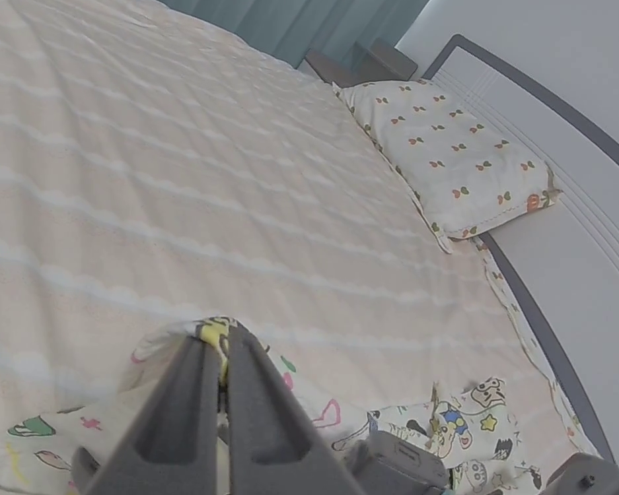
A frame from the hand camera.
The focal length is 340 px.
How far is the spot at pixel (275, 197) from the spot at pixel (491, 106)?
(A) 949 millimeters
(B) 1629 millimeters
Answer: (A) 949 millimeters
depth of the spot at pixel (275, 197)
(A) 330 millimeters
(B) 493 millimeters
Answer: (B) 493 millimeters
If I drew a straight line from the spot at pixel (425, 194) to the spot at pixel (63, 390), how long would it be?
(A) 412 millimeters
(B) 830 millimeters
(C) 204 millimeters
Answer: (B) 830 millimeters
What's the distance to the spot at pixel (47, 223) from the camera position?
(A) 361 millimeters
(B) 238 millimeters
Answer: (B) 238 millimeters
Quick one: the spot at pixel (71, 43) nearer the lens than the spot at pixel (425, 194)?
(A) Yes
(B) No
Answer: (A) Yes
Which one is less deep in the scene, the spot at pixel (258, 97) or the spot at pixel (491, 106)?
(A) the spot at pixel (258, 97)
(B) the spot at pixel (491, 106)
Answer: (A) the spot at pixel (258, 97)
What distance separates the spot at pixel (71, 43) from the spot at pixel (47, 223)?
(A) 1076 millimeters
(B) 392 millimeters
(C) 1783 millimeters
(D) 649 millimeters
Answer: (B) 392 millimeters
Please tell me the depth of the spot at pixel (63, 390) as seen from the camera.
(A) 95 millimeters
(B) 374 millimeters
(C) 743 millimeters
(D) 188 millimeters
Answer: (D) 188 millimeters
